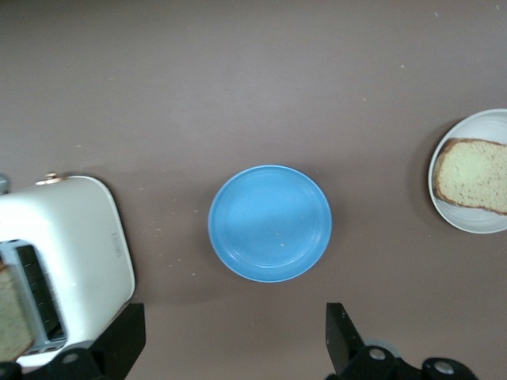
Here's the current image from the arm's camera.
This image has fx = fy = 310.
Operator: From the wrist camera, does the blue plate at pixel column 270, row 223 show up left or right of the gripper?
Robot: Should be right.
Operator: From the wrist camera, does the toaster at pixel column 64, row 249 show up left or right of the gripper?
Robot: Should be left.
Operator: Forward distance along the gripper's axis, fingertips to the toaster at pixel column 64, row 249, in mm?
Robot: I'd say 204 mm.
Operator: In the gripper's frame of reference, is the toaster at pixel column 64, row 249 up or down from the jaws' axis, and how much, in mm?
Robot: Move 24 mm down.
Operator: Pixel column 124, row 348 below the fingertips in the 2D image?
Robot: Yes.
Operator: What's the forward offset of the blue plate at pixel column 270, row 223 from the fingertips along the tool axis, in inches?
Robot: 13.7 in forward.
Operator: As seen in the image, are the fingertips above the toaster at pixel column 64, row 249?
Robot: No.
